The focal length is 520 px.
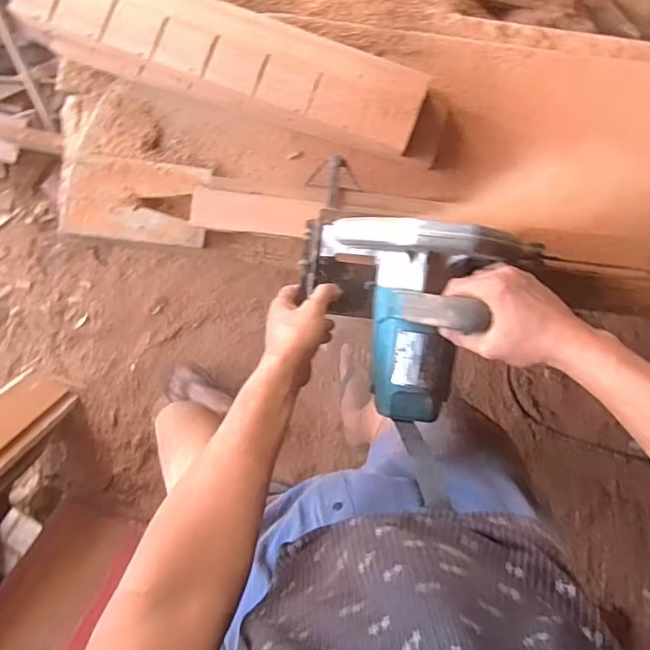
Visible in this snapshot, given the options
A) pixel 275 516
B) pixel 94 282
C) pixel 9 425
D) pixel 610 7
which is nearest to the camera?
pixel 275 516

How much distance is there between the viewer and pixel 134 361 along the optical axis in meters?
1.383

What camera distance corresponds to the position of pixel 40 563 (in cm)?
122.2

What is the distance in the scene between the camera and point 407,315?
527mm

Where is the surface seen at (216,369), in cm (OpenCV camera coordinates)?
(-28.3, 10.3, 138.0)

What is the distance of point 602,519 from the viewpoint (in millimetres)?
1484

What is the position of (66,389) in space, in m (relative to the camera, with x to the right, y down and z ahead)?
(-0.667, 0.154, 1.367)

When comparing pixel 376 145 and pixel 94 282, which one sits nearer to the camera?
pixel 376 145

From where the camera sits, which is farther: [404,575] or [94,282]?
[94,282]

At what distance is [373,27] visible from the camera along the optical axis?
739mm

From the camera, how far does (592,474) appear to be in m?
1.469

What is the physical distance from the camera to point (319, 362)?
141.3 cm

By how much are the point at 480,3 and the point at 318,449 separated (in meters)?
1.084

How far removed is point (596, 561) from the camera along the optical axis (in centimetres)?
149.5

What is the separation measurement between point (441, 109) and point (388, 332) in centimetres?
35.2

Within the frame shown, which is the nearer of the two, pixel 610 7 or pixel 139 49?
pixel 139 49

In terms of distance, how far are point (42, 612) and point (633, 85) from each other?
55.20 inches

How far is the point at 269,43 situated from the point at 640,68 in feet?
1.793

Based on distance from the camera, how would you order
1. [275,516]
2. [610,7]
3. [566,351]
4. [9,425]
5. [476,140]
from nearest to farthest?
[566,351], [275,516], [476,140], [610,7], [9,425]

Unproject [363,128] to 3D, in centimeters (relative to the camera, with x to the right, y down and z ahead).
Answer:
(5.2, -26.9, 67.7)

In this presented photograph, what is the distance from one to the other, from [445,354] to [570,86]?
479 millimetres

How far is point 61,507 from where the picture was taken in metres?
1.359

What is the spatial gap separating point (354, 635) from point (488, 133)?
661 millimetres
